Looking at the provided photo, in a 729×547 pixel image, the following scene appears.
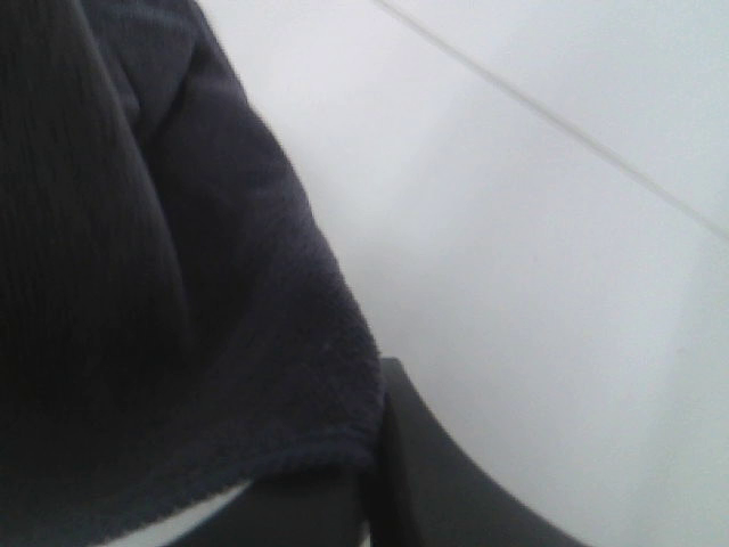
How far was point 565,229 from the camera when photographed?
0.303 m

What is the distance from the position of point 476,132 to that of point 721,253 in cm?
16.0

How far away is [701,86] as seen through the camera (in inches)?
14.87

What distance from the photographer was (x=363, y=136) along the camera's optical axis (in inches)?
11.28

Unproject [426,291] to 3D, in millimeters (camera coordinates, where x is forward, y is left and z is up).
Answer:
(265, -29, -17)

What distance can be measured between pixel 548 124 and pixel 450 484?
0.289 meters

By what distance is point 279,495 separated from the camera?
0.070 metres

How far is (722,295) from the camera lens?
318 millimetres

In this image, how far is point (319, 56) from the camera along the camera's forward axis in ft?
0.971

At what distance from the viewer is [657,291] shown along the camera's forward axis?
1.004 ft

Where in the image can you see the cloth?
(137, 285)

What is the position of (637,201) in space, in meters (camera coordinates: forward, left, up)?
(0.325, -0.154, 0.030)

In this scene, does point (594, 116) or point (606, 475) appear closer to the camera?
point (606, 475)

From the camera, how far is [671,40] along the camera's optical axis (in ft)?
1.257

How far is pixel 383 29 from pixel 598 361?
0.208m

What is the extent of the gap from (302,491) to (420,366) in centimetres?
18.4

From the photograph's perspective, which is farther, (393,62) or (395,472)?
(393,62)

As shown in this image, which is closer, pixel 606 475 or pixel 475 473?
pixel 475 473
